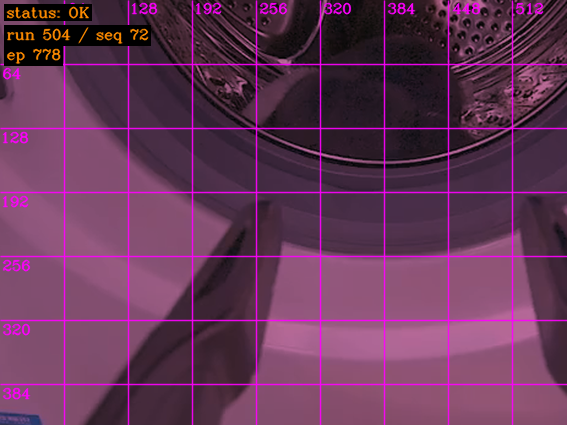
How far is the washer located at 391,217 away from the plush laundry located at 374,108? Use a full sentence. The direct distance between the washer located at 391,217 and the plush laundry located at 374,108 works out to 14.3 cm.
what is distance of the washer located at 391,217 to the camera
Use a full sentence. The estimated depth of the washer located at 391,217 from the camera is 37.4 cm.
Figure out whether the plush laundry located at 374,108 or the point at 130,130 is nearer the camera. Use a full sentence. Between the point at 130,130 and the plush laundry located at 374,108, the one that comes first in depth is the point at 130,130.
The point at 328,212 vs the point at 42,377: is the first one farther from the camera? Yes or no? No.
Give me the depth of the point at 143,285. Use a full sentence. Judging by eye, the point at 143,285 is 41.2 cm from the camera.
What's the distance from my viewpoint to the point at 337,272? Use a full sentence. The point at 337,272 appears at a camera distance of 39.7 cm.
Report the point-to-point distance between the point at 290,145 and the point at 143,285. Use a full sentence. Going straight from the point at 290,145 to the point at 143,285 covers 13.8 cm.
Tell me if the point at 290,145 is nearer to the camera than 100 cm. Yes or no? Yes.
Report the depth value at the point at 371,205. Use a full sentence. The point at 371,205 has a depth from the camera of 39.1 cm.
